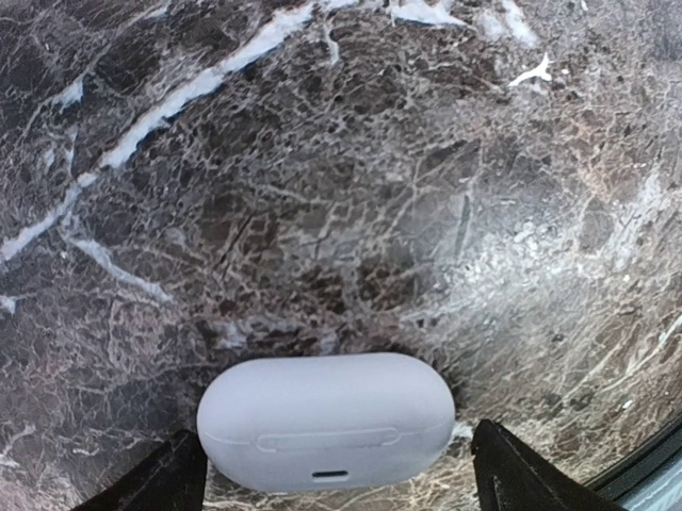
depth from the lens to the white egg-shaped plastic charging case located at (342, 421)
7.7 cm
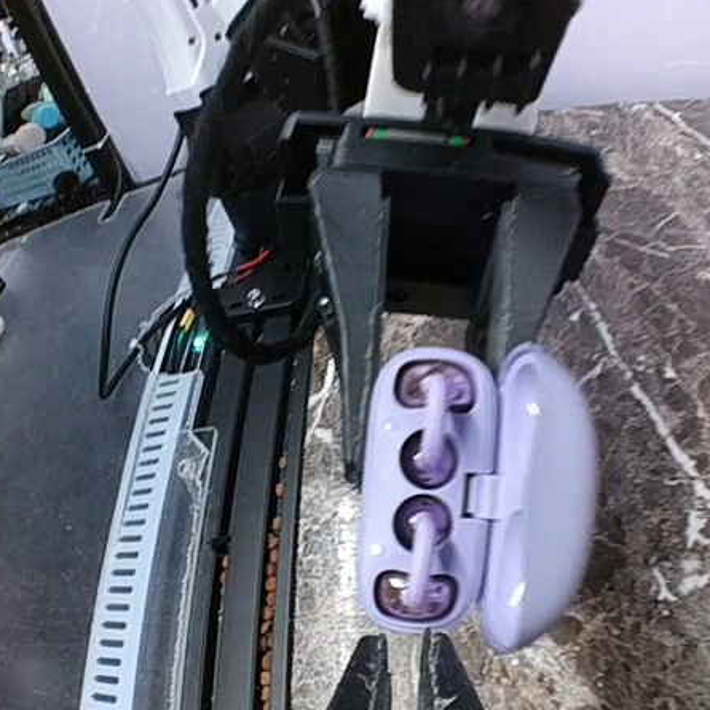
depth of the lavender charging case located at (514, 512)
10.0 cm
